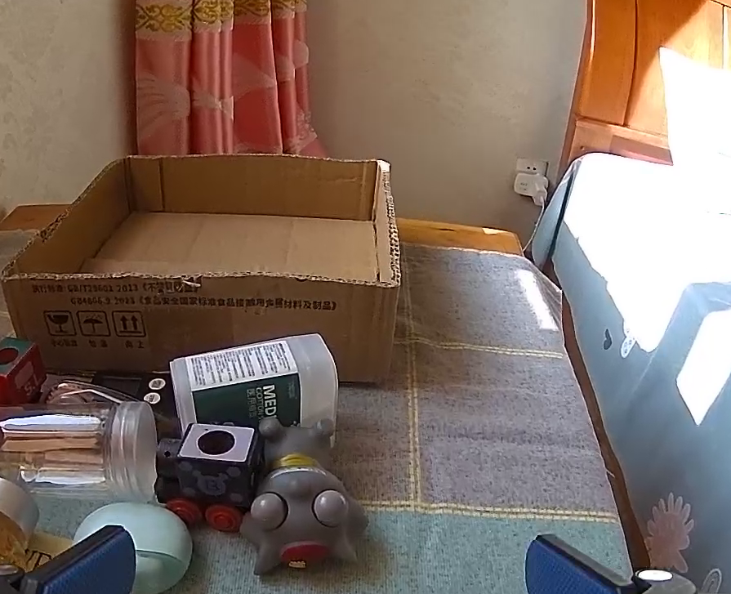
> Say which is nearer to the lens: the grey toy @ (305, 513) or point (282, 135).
grey toy @ (305, 513)
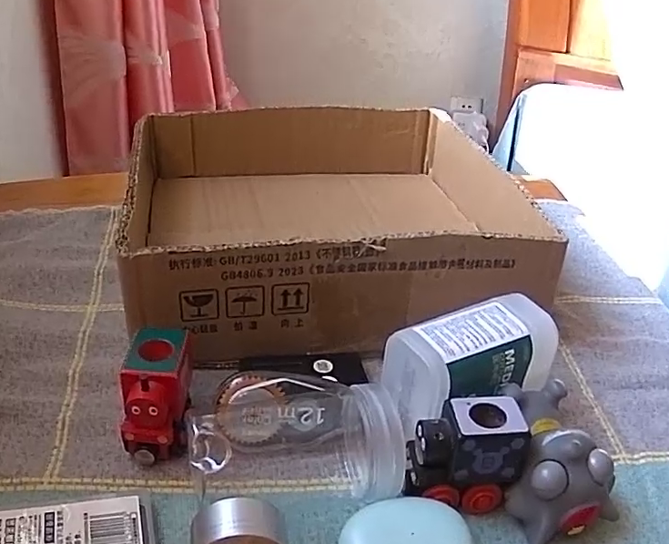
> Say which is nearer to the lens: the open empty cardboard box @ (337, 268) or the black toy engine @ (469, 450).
black toy engine
